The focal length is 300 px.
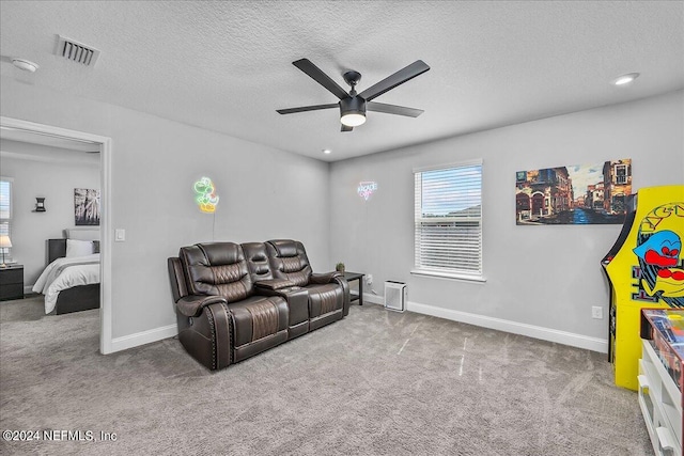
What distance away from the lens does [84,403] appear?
2.19m

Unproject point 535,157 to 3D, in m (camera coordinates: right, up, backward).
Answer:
(2.26, 0.82, -3.44)

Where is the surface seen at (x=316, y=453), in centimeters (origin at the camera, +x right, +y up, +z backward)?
(-15, -131, -172)

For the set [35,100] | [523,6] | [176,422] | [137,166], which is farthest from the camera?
[137,166]

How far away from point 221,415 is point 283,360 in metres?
0.89

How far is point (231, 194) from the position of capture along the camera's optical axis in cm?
414

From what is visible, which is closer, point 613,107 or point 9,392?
point 9,392

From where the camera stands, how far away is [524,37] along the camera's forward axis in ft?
6.37

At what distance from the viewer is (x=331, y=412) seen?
6.84 ft

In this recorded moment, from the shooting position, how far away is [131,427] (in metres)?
1.93

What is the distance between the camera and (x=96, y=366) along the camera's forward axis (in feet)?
9.01

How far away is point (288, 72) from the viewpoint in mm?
2377

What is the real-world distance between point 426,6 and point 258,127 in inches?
102

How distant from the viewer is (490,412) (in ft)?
6.80

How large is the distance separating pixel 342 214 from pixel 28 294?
587 cm

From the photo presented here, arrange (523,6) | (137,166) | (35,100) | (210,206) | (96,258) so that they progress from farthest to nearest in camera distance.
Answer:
(96,258), (210,206), (137,166), (35,100), (523,6)

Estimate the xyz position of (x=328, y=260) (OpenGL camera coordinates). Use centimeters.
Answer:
(-26, -61, -566)

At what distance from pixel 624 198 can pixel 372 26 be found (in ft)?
9.81

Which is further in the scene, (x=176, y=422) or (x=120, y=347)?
(x=120, y=347)

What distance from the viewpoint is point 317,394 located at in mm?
2307

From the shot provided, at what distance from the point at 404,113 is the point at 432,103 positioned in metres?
0.70

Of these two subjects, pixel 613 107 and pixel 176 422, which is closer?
pixel 176 422

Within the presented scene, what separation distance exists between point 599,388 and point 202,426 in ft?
9.80
